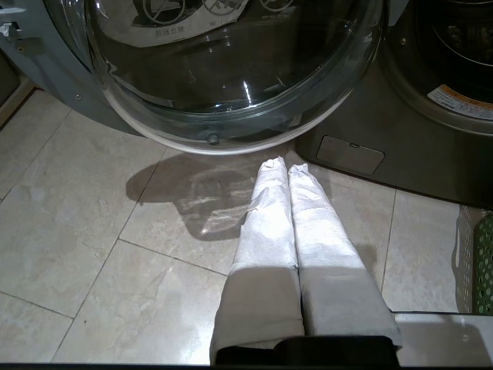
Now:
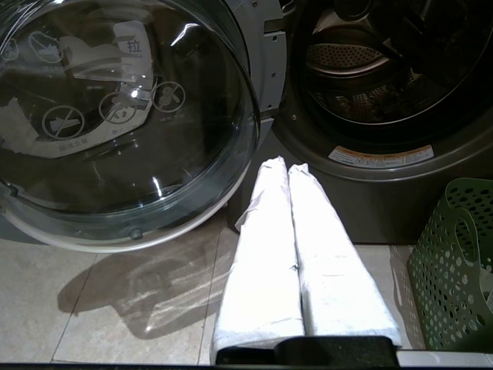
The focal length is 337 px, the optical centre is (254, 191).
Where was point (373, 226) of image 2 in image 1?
[448, 181]
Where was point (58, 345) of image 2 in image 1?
[124, 227]
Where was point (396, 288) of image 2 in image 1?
[456, 249]
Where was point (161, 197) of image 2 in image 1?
[246, 105]
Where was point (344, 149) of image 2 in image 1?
[449, 89]
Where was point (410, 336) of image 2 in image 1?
[458, 299]
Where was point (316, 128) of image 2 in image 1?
[425, 58]
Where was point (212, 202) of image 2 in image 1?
[303, 120]
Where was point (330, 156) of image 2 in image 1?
[430, 95]
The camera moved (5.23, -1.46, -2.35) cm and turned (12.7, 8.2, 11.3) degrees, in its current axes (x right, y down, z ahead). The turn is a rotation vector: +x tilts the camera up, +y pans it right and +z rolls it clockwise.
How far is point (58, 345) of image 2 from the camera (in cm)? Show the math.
Same point in image 1: (124, 227)
Lens distortion: small
With the camera's turn undone = (124, 227) rotated by (-12.7, -8.2, -11.3) degrees = (74, 345)
Disparity in x = 74 - 58 = 16 px
Pixels from centre = 74 - 254 = -180 px
Depth = (focal length · move right - pixels from centre · move ahead) / disparity = (337 · 5.23 - (-180) · (-2.35)) / 16 = (1762.51 - 423) / 16 = 1339.51 / 16 = 83.7 cm
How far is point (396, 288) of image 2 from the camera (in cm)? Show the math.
Same point in image 1: (456, 249)
Lens distortion: small
With the camera's turn undone = (456, 249) rotated by (-12.7, -8.2, -11.3) degrees = (418, 286)
Disparity in x = 418 - 396 = 22 px
Pixels from centre = 418 - 254 = 164 px
Depth = (focal length · move right - pixels from centre · move ahead) / disparity = (337 · 5.23 - 164 · (-2.35)) / 22 = (1762.51 - (-385.4)) / 22 = 2147.91 / 22 = 97.6 cm
